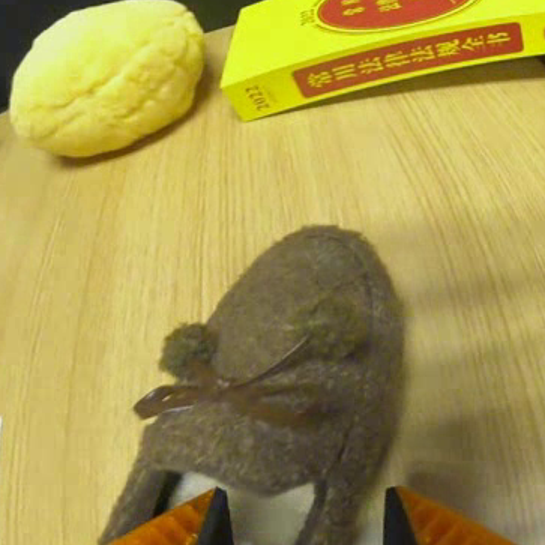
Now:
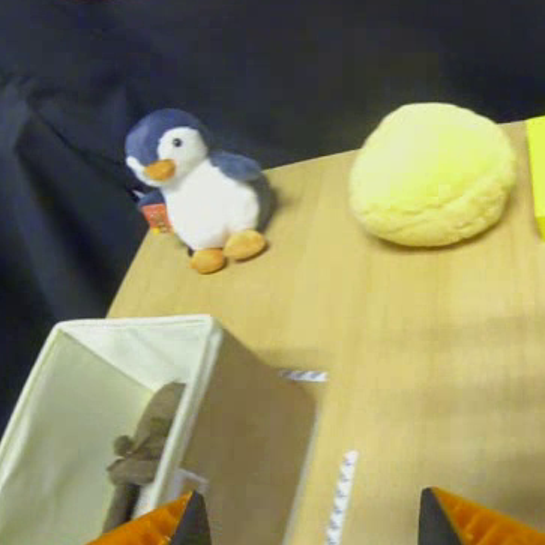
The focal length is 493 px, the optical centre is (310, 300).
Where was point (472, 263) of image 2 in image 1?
[153, 163]
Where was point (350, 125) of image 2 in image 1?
hidden
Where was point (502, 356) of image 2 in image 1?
[172, 267]
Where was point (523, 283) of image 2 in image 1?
[207, 173]
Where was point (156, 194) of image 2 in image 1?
out of view
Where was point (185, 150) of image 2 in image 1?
out of view
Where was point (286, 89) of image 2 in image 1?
[2, 32]
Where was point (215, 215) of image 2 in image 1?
out of view
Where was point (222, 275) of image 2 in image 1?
out of view
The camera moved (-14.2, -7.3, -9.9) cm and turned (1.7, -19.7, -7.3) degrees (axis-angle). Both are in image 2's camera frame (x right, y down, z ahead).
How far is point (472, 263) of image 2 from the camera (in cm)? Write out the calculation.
Match in image 1: (153, 163)
Lens distortion: too large to triangulate
Estimated depth ≈ 46.8 cm
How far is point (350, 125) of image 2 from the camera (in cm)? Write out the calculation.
Match in image 1: hidden, so can't triangulate
Estimated depth ≈ 72.6 cm
